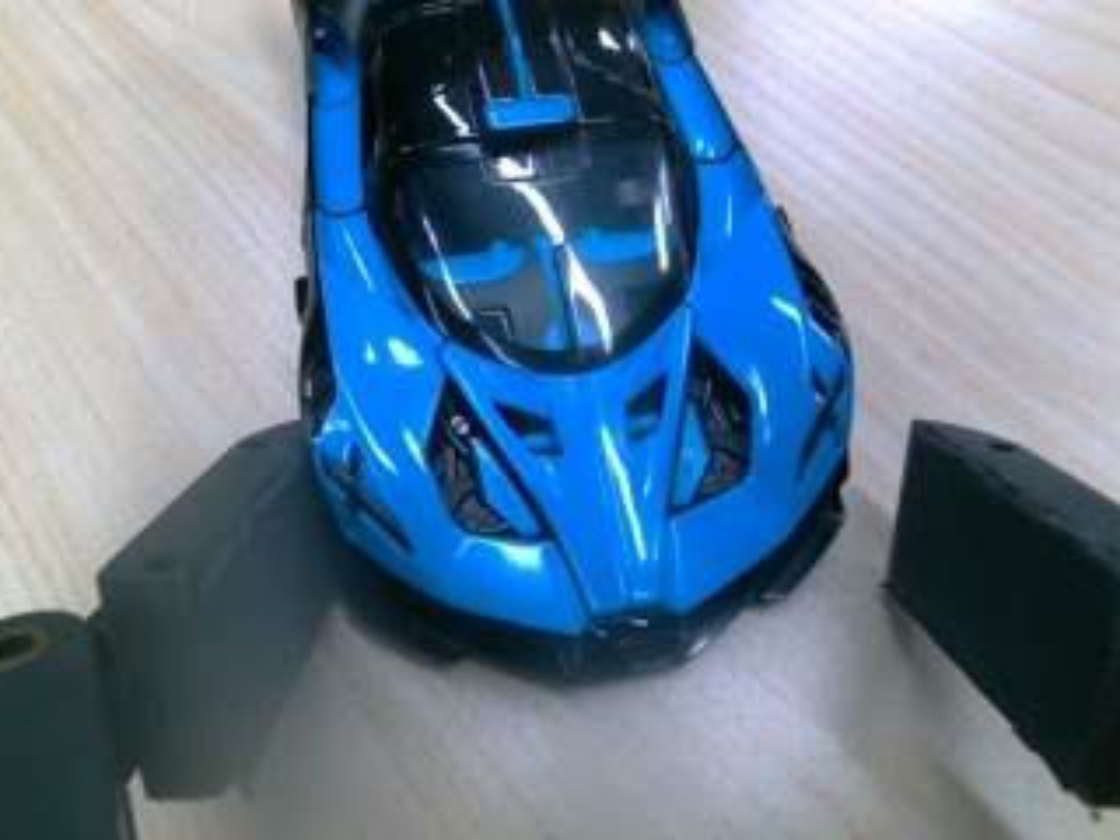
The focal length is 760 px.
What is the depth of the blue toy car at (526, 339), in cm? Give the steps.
Physical span: about 6.6 cm
Endpoints: (306, 339), (845, 339)
Span in the image = 845 - 306 = 539 px
Distance = focal length * physical span / span in the image = 760 * 6.6 / 539 = 9.3 cm
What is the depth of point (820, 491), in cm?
8.9
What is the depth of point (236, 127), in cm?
14.7
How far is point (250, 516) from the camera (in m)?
0.069
